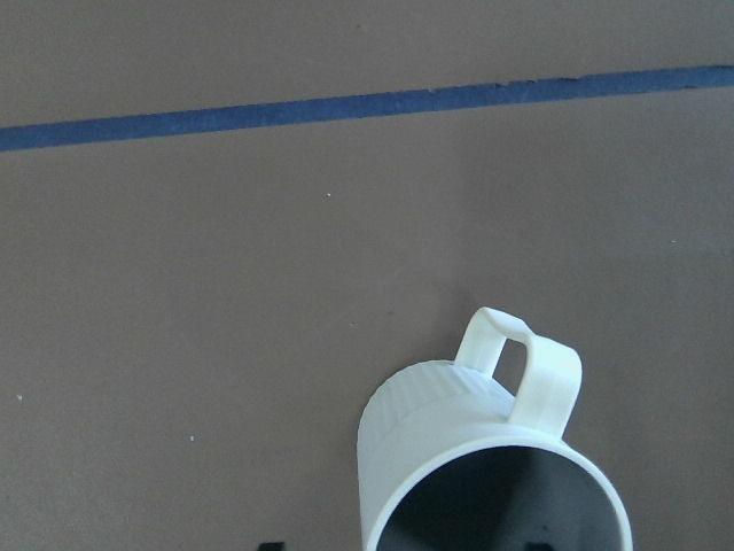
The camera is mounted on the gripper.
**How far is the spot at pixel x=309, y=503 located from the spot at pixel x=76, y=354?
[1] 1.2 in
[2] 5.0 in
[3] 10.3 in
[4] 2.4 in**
[2]

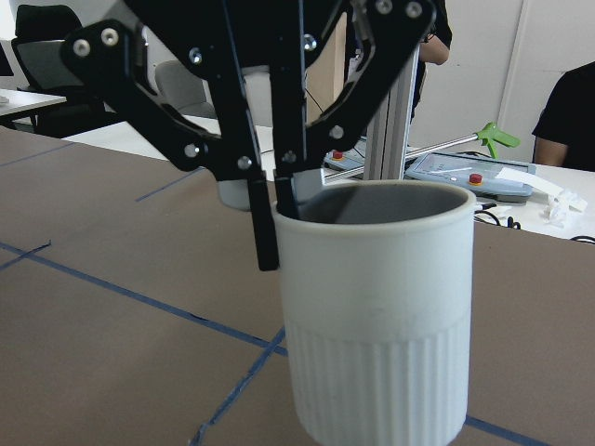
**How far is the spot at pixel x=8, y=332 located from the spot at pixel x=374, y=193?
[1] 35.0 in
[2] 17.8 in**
[2]

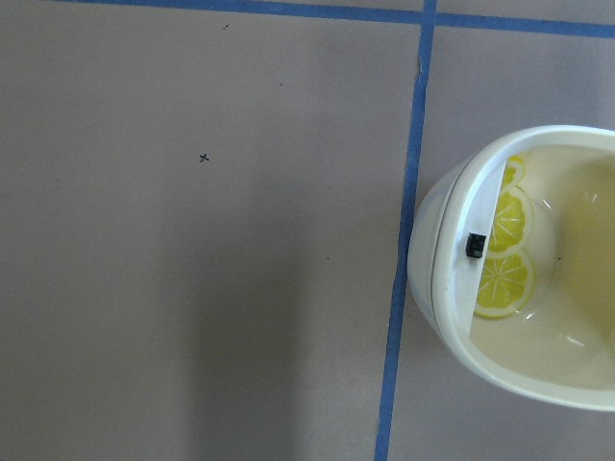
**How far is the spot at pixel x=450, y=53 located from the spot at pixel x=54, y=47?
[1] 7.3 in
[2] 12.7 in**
[2]

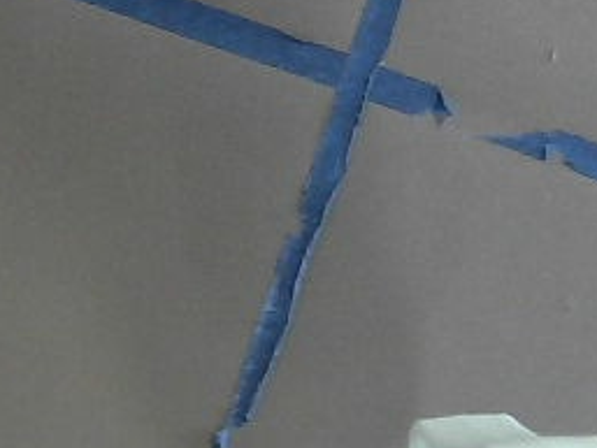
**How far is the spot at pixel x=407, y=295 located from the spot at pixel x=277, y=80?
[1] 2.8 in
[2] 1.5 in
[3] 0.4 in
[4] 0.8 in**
[1]

